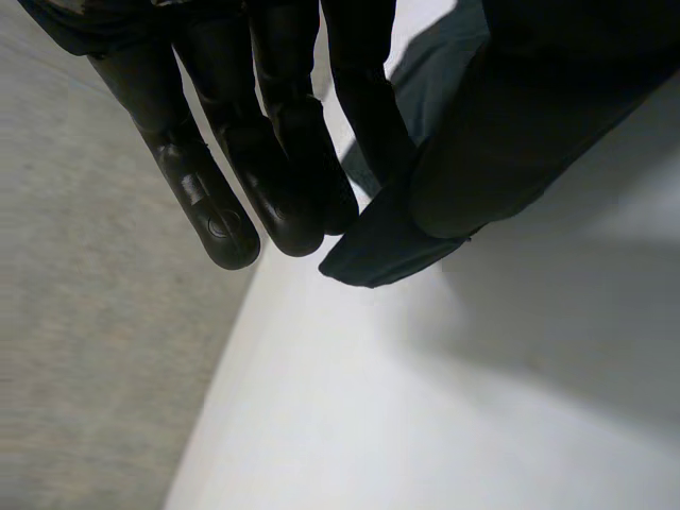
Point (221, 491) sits 411 mm from the camera.
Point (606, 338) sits 146 mm from the camera.
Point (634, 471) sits 125 mm from the camera.
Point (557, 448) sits 146 mm from the camera.
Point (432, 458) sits 192 mm from the camera.
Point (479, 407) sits 181 mm from the camera.
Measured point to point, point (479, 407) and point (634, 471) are 63 mm apart.
